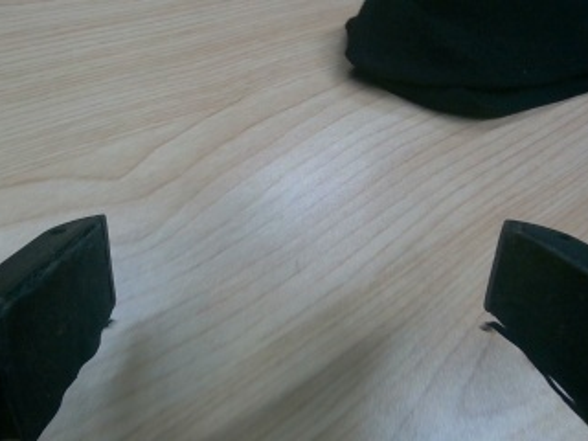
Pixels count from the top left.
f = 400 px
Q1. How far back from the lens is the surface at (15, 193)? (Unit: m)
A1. Depth: 0.120 m.

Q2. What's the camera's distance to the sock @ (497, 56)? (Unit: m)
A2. I'd say 0.184 m.

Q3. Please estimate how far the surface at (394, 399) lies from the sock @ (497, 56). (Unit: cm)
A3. About 15.5 cm, straight-line.

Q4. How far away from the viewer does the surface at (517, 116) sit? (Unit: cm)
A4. It's roughly 18.9 cm from the lens.

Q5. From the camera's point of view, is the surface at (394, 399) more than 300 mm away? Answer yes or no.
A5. no

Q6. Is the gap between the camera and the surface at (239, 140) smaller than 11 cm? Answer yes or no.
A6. no

